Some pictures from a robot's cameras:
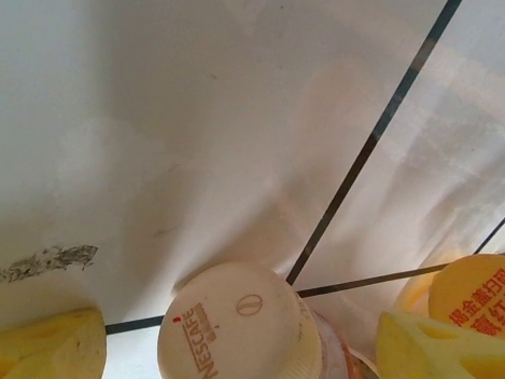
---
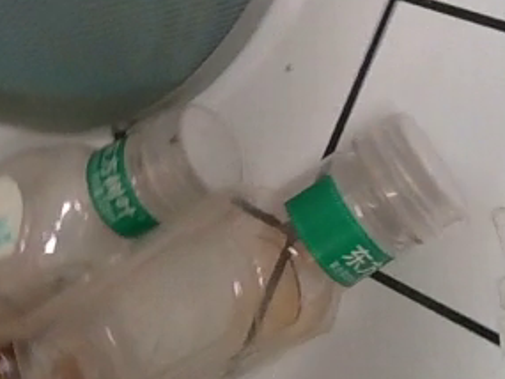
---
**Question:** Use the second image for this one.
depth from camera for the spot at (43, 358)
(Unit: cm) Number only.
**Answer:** 28

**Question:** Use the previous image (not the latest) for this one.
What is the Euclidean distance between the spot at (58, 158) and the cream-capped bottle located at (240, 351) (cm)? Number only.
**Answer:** 5

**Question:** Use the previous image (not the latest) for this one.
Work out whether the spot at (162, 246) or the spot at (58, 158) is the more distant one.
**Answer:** spot at (162, 246)

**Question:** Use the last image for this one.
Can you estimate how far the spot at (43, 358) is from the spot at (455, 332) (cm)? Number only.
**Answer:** 16

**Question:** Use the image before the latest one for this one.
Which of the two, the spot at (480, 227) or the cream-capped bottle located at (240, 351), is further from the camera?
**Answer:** spot at (480, 227)

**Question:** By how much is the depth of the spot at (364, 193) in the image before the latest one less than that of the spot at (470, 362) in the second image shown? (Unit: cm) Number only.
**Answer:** 13

